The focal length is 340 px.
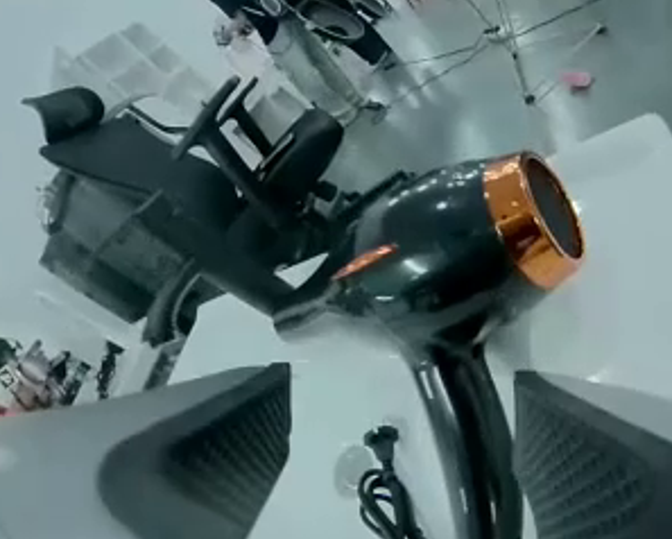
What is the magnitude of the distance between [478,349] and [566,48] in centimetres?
130.1

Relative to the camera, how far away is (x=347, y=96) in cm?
195.3

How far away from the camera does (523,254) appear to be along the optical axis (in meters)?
0.099

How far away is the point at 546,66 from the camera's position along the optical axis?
0.897 m

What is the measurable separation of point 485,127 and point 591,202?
3.412 feet

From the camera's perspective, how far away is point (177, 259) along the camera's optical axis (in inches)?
11.25

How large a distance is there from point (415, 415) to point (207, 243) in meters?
0.214

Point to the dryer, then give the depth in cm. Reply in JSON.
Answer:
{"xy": [446, 238], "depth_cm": 11.2}

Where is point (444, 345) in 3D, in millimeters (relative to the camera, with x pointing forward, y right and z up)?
(124, 40, -29)

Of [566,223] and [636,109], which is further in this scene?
[636,109]

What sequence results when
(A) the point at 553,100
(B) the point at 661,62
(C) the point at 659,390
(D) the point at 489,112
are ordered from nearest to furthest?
(C) the point at 659,390, (B) the point at 661,62, (A) the point at 553,100, (D) the point at 489,112

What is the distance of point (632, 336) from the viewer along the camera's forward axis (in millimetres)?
109

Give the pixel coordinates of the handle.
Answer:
(480, 501)

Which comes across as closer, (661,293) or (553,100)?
(661,293)

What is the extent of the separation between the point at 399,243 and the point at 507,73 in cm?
133.8

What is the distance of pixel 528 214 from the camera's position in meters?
0.096

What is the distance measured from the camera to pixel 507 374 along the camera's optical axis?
0.500ft

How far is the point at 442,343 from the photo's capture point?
122mm

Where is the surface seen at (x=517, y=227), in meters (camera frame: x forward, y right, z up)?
(0.098, 0.057, 0.012)
